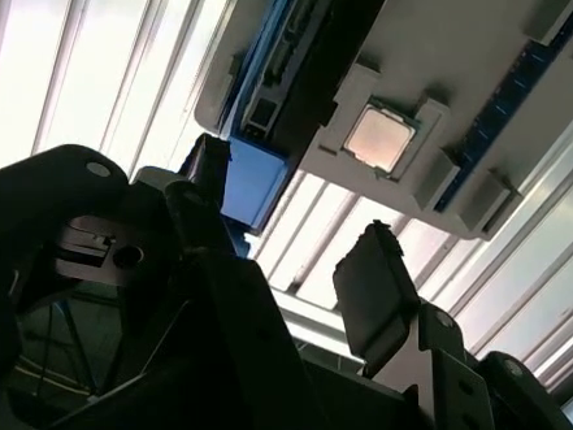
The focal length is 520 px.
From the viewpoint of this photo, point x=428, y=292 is 15.4 inches away.
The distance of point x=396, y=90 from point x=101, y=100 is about 7.0 inches.
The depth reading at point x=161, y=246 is 4.0 inches.
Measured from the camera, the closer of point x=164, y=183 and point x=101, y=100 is point x=164, y=183.
